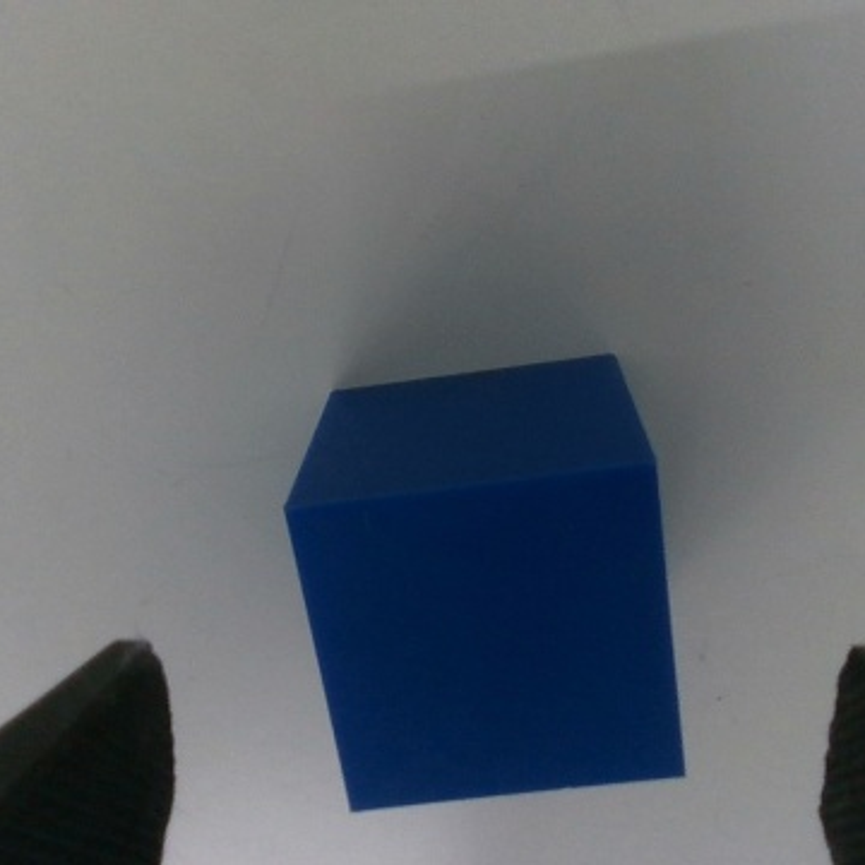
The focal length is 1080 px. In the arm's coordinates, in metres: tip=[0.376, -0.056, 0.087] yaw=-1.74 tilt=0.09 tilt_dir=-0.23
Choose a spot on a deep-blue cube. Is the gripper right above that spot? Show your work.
Deep-blue cube: pixel (476, 503)
Going straight down, the gripper lands at: (483, 625)
Error right in the picture ≈ -0.001 m
Error up in the picture ≈ 0.018 m
Picture right, in the arm's axes = (cos(yaw), sin(yaw)) = (cos(-1.74), sin(-1.74)) = (-0.168, -0.986)
Picture up, in the arm's axes = (-sin(yaw), cos(yaw)) = (0.986, -0.168)
Move = error right × picture right + error up × picture up = -0.001 × (-0.168, -0.986) + 0.018 × (0.986, -0.168) = (0.018, -0.002) m
Target = tip + move = (0.376, -0.056) + (0.018, -0.002) = (0.394, -0.058) m
Length of the move = √(0.018² + (-0.002)²) = 0.018 m
Lined up (within 0.02 m)? 0.018 < 0.02, so yes
